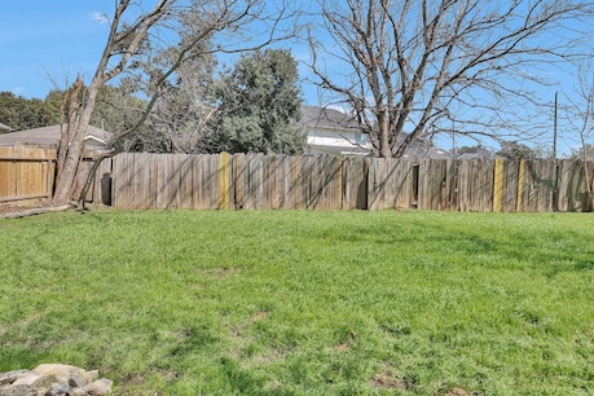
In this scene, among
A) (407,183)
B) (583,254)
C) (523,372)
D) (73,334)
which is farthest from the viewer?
(407,183)

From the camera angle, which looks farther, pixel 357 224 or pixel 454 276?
pixel 357 224

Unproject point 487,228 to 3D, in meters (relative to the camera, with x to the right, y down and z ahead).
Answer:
(3.23, 0.52, 6.99)

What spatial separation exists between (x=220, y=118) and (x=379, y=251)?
12627 millimetres

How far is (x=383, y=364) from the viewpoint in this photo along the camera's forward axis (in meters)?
2.54

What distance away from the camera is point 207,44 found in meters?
13.0

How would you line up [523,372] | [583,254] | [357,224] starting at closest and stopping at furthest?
1. [523,372]
2. [583,254]
3. [357,224]

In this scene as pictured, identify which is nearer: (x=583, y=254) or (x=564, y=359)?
(x=564, y=359)

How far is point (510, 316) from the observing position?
312cm

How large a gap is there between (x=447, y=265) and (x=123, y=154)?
8.47 meters

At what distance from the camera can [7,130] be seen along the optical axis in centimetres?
3246

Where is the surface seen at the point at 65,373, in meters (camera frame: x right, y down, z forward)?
(-1.24, 0.94, 2.50)

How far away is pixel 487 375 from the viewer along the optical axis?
2329 mm

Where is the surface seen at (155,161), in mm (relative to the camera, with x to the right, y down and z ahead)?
(-3309, -893, 10546)

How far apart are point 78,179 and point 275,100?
8033 millimetres

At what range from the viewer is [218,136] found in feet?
53.8

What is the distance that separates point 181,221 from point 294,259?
361cm

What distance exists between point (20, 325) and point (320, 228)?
458 centimetres

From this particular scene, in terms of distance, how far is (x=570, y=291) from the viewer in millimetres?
3619

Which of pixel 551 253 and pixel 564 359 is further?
pixel 551 253

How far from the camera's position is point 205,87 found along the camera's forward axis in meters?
17.0

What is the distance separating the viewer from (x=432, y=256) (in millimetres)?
5008

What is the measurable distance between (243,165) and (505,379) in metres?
8.80
